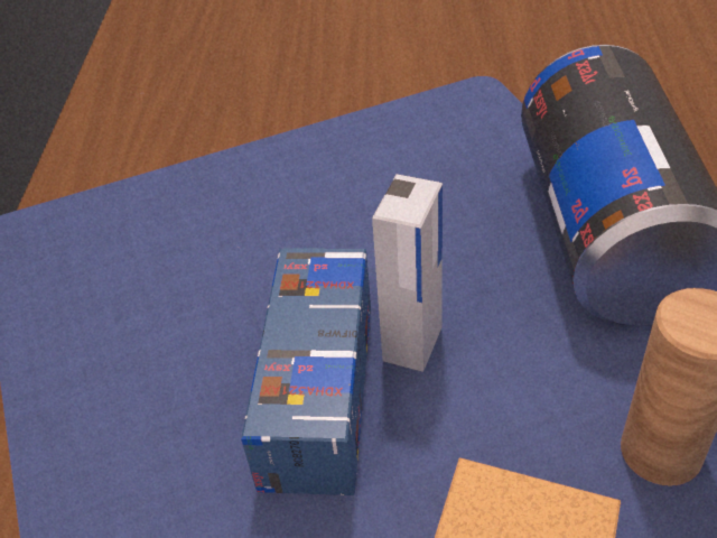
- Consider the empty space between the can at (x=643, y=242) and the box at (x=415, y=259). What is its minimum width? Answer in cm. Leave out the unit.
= 5.1
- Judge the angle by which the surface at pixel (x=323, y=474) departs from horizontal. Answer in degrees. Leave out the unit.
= 90
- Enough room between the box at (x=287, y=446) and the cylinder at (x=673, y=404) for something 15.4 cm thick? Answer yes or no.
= No
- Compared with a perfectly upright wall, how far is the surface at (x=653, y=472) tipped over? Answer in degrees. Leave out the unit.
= 0
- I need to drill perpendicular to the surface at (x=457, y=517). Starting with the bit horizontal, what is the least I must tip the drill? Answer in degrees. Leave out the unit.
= 90
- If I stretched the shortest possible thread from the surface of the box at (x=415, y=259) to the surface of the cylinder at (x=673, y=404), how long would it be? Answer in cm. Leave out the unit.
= 8.0
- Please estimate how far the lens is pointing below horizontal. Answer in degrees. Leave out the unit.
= 45
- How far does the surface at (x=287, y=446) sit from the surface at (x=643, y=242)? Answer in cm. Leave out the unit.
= 15.2
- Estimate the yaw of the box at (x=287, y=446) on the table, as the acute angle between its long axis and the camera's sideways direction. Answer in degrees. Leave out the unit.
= 86
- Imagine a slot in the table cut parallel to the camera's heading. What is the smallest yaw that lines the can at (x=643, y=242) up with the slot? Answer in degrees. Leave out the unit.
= 1
